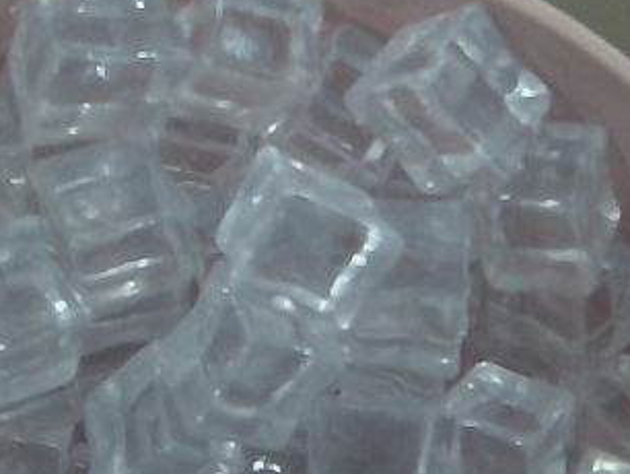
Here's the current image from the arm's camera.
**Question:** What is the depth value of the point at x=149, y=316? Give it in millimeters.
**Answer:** Roughly 172 mm.

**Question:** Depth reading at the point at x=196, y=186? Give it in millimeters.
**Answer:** Roughly 172 mm.

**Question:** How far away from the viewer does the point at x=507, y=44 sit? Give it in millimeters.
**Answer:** Roughly 158 mm.

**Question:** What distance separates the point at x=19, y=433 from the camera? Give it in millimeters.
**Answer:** Roughly 171 mm.

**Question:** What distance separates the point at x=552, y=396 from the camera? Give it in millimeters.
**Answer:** Roughly 181 mm.

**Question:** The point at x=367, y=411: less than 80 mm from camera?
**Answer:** No.

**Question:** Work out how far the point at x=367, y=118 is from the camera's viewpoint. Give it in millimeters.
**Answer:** Roughly 166 mm.

